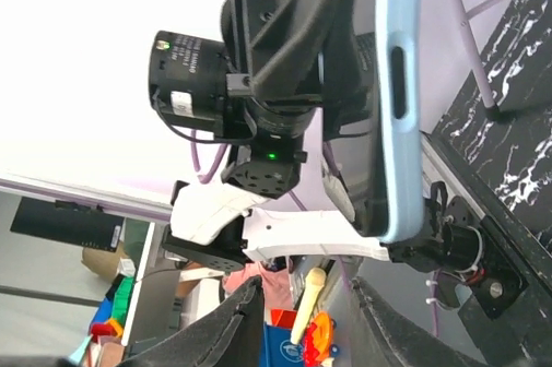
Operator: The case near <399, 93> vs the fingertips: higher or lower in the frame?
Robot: The case near <399, 93> is higher in the frame.
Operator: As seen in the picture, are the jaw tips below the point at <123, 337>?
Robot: No.
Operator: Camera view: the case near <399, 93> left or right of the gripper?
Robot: Going by the photo, right.
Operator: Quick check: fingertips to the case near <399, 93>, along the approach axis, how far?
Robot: Around 41 millimeters to go.
